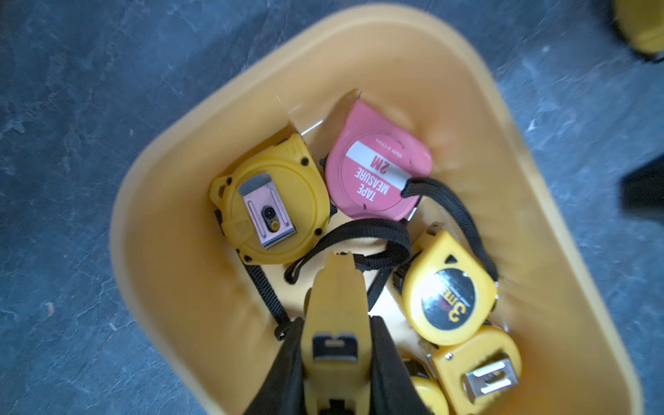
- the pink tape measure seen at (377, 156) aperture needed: 46 mm.
